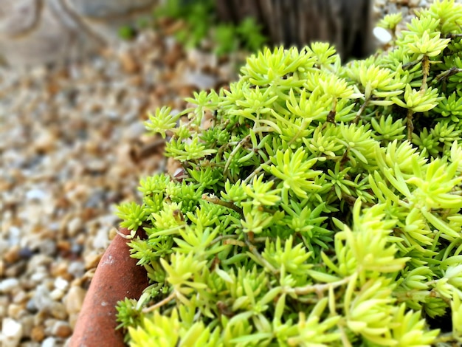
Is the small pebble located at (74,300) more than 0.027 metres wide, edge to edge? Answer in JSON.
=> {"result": false}
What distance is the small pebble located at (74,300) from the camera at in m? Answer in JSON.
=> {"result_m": 0.521}
